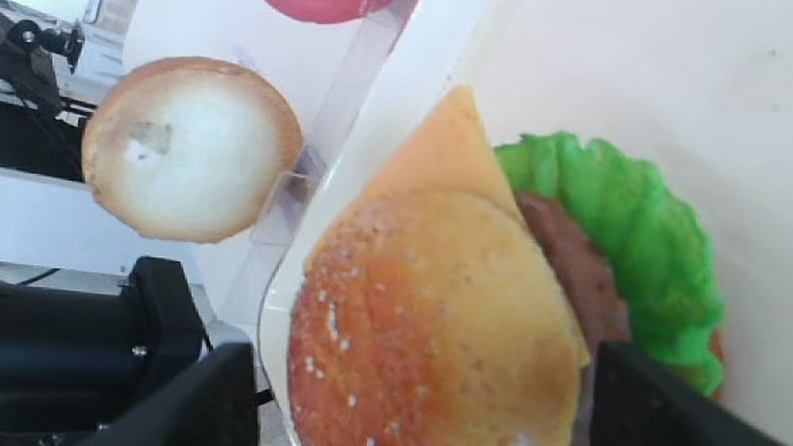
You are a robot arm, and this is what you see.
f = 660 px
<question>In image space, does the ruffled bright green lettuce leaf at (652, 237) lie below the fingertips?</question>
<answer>No.</answer>
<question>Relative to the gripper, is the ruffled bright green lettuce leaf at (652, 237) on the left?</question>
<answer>No.</answer>
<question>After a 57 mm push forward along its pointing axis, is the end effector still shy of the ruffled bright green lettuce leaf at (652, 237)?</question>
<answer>No.</answer>
